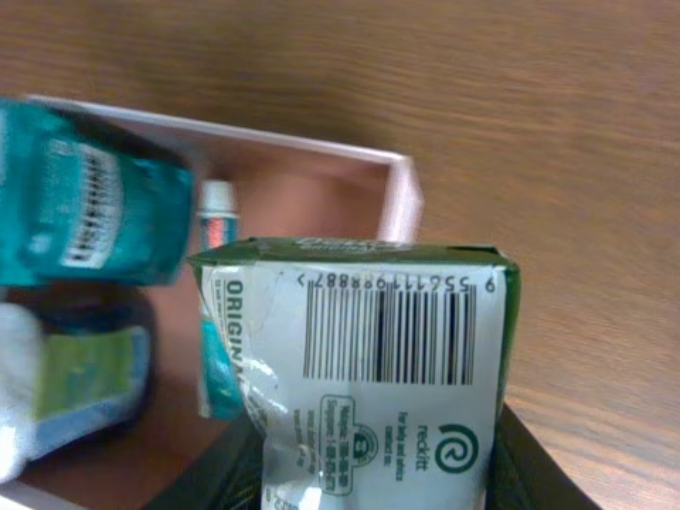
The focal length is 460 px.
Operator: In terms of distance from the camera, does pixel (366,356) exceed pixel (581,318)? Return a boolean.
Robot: false
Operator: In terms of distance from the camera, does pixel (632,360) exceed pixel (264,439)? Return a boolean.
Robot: true
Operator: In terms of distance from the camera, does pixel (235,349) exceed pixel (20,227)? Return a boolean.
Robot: false
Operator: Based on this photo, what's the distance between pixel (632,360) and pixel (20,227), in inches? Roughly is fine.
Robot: about 12 inches
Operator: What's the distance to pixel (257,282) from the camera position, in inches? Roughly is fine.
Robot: about 3 inches
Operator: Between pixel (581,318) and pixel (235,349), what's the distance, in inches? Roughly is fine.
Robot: about 9 inches
